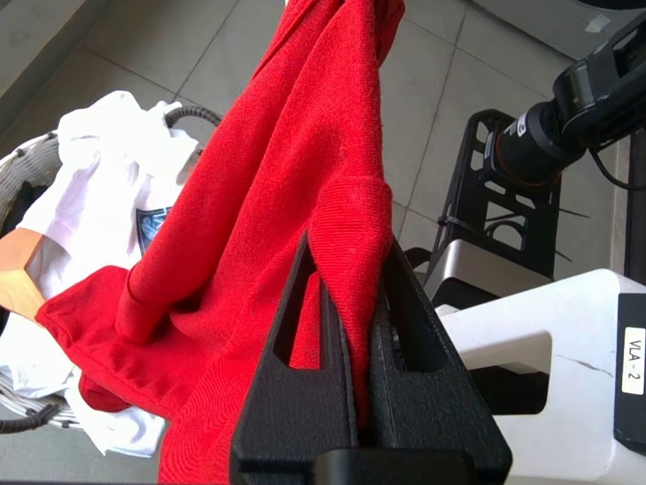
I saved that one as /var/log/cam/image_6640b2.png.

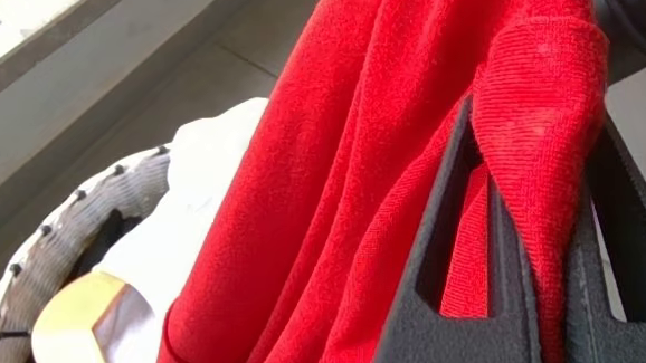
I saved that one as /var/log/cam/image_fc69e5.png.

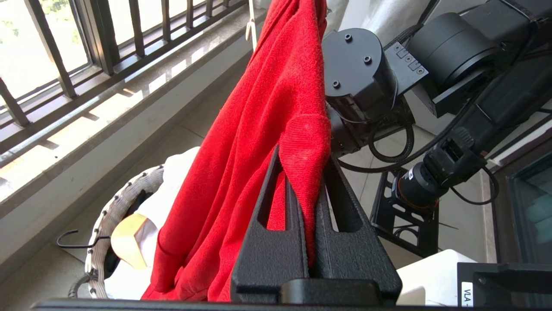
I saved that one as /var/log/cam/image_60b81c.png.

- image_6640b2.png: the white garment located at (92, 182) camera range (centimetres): 56.7
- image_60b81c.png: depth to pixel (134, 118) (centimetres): 92.4
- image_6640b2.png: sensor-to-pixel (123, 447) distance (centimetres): 48.7
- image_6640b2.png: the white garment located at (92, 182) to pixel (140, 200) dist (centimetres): 6.3
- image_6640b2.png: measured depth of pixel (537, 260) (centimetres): 61.1
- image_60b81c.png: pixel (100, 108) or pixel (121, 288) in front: pixel (121, 288)
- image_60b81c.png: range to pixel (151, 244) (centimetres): 60.2
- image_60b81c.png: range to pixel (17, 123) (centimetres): 66.4
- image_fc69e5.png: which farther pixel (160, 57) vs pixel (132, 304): pixel (160, 57)
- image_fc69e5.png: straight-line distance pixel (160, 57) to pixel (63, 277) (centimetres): 52.8
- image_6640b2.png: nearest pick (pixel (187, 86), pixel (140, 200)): pixel (140, 200)
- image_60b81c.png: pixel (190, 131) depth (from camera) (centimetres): 122.1
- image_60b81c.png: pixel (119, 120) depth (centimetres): 83.4
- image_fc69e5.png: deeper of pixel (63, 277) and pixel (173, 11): pixel (173, 11)
